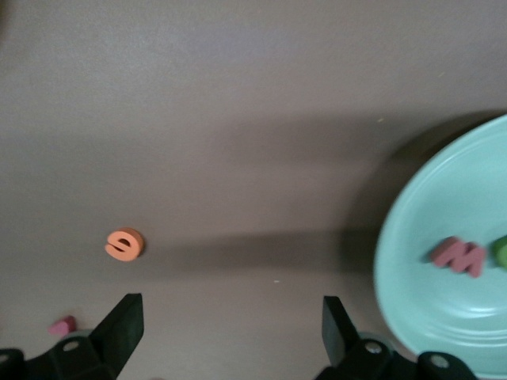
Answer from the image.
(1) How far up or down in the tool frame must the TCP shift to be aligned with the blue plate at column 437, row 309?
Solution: down: 0.038m
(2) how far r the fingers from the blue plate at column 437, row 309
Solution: 0.167m
